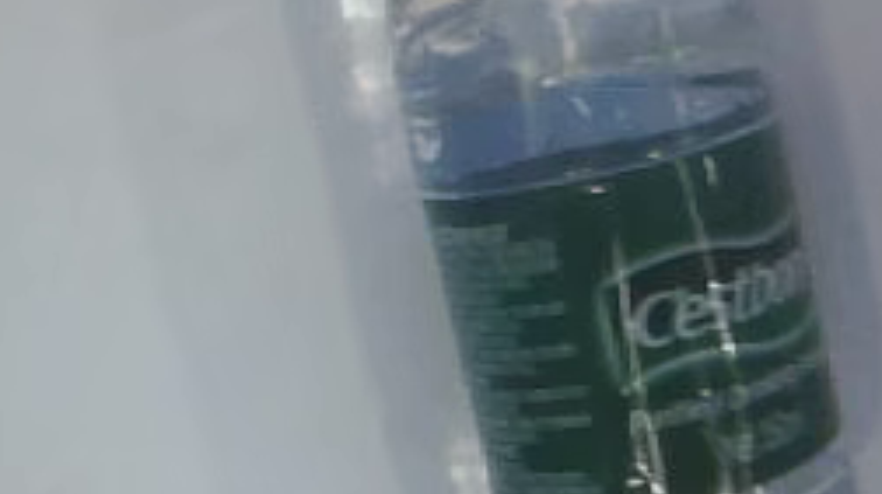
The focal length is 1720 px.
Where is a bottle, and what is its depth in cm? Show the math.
Pixel: (600, 162)
Edge pixels: (412, 149), (764, 73)
Size in pixels = √((764 − 412)² + (149 − 73)²) = 360 px
Physical size ≈ 5.6 cm
Depth = focal length × physical size ÷ size in pixels = 1720 × 5.6 ÷ 360 = 26.8 cm
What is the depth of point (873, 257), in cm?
31.7
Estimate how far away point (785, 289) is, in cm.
26.8
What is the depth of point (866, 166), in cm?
31.4
